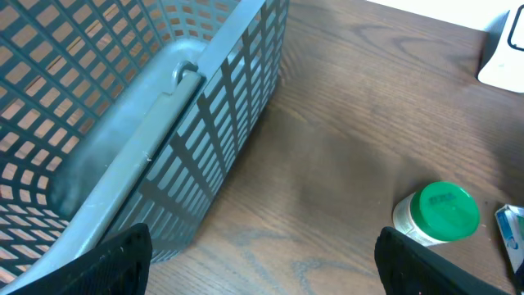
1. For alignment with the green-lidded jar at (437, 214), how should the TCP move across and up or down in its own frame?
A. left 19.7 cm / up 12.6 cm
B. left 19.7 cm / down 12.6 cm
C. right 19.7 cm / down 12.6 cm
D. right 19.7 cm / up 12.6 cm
C
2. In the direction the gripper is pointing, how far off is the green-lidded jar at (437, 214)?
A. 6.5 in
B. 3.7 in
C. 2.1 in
A
